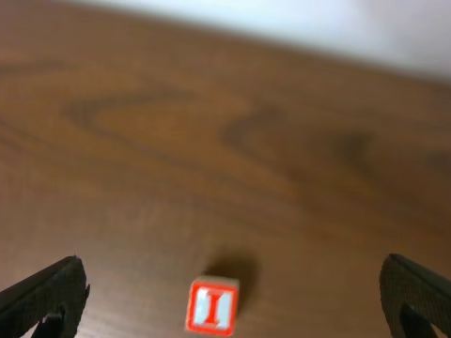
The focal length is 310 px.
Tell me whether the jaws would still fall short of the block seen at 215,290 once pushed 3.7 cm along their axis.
Yes
